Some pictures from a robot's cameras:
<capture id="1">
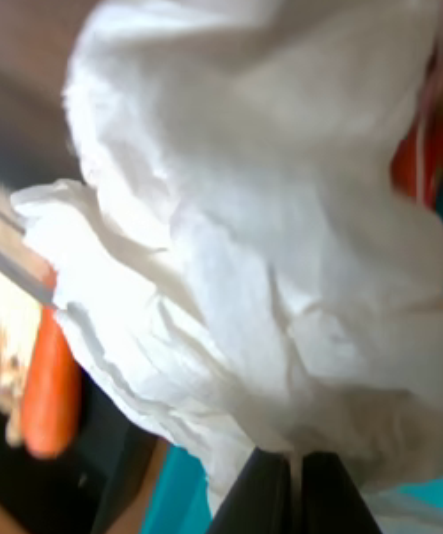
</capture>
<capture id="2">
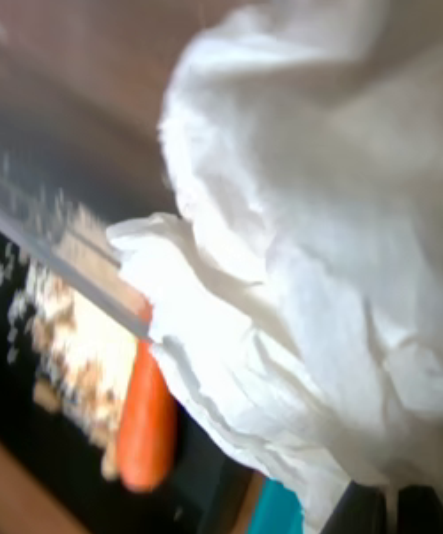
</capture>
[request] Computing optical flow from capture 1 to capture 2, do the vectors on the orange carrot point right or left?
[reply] right
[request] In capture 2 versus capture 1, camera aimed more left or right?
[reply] left
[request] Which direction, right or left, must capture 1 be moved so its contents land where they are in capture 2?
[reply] right
